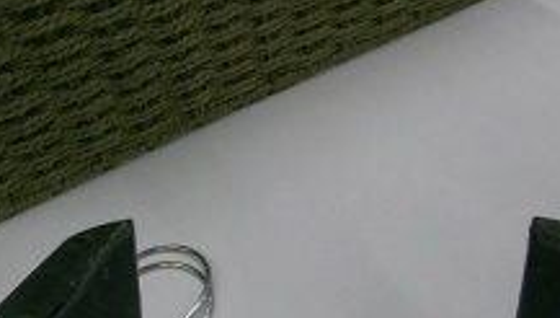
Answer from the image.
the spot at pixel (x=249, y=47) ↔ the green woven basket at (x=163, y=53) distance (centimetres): 4.8
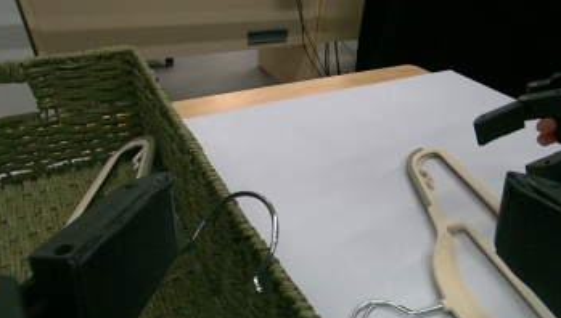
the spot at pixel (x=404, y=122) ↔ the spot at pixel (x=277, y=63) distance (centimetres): 165.4
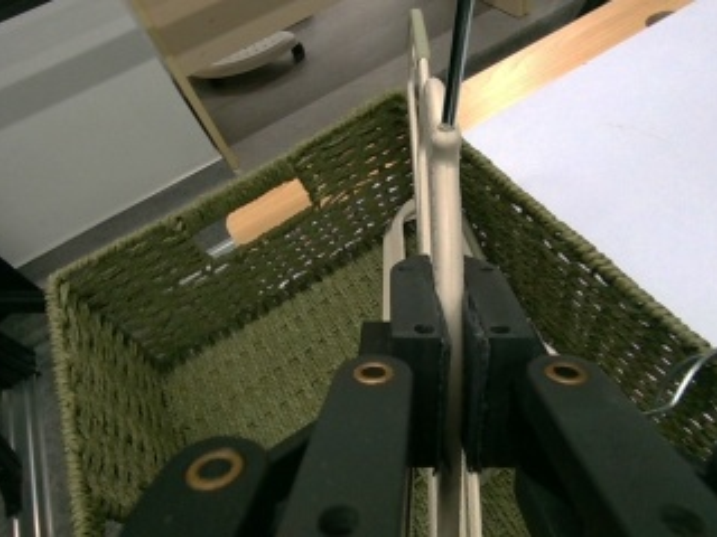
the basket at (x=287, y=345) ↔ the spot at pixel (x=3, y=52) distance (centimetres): 114.6
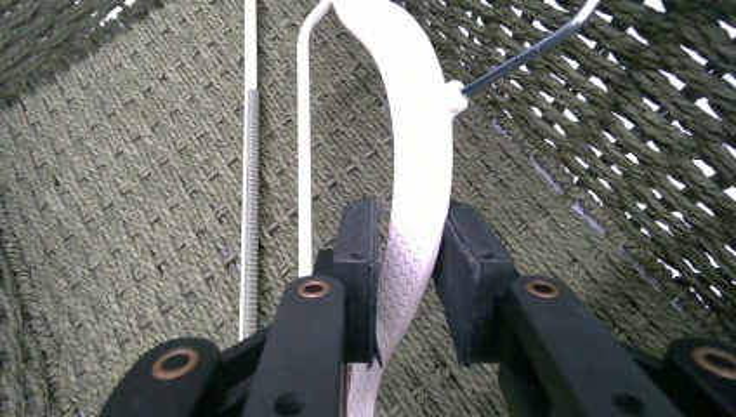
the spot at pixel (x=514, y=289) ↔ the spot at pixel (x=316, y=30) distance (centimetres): 20.3
